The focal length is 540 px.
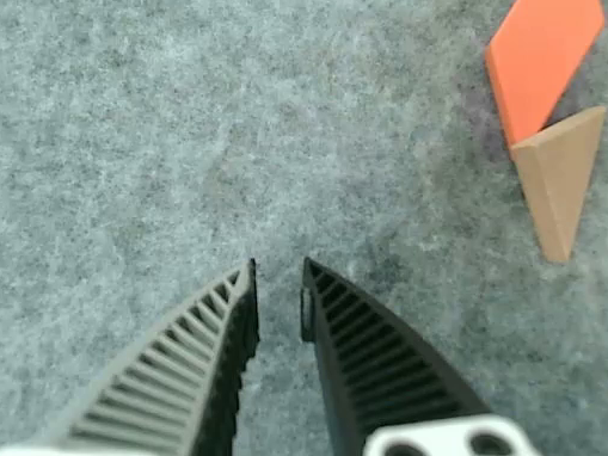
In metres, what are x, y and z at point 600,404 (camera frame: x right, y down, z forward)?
(0.081, 0.048, 0.147)

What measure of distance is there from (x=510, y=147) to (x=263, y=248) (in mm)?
77

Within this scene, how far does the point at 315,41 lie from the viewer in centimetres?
16.1

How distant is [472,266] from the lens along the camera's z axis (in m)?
0.15

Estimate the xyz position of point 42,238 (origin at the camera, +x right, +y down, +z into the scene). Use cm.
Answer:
(-7.5, 0.3, 15.7)

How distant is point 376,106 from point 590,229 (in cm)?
7.1

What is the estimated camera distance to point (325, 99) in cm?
15.9

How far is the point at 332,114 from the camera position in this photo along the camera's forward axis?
159mm

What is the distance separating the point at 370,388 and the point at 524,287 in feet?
0.27

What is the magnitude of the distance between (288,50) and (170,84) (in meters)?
0.04

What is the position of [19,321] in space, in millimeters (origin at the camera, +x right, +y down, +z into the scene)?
(-79, 26, 154)

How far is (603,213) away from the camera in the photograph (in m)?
0.15

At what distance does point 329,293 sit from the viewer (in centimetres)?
11.7

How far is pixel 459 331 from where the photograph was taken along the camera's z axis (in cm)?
15.1

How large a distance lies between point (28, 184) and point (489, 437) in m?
0.14

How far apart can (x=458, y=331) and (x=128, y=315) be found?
0.09m

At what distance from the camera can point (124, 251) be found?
0.16 meters

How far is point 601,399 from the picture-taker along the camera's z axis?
147mm
